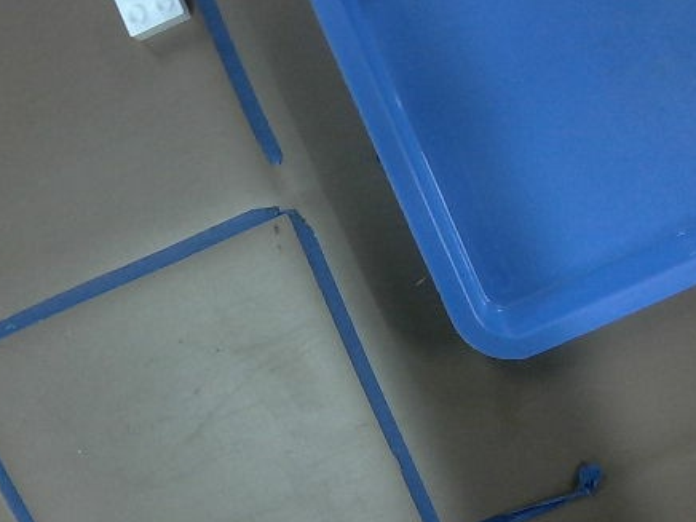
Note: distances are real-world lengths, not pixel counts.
- Find the distance between the spot at (300,340) and the spot at (572,241).
- approximately 17.2 cm
- what is distance of the spot at (66,155) to the camera
- approximately 43.0 cm
- Depth to the spot at (634,8), please.
- approximately 41.6 cm
- What distance separates the spot at (498,165) from the camera?
- approximately 43.1 cm
- What's the depth of the spot at (300,340) in this frame?
- approximately 44.9 cm
- How far away from the viewer does the spot at (637,257) sit?
- approximately 43.5 cm
- The spot at (93,442) from the spot at (634,8), distance?
- approximately 40.9 cm
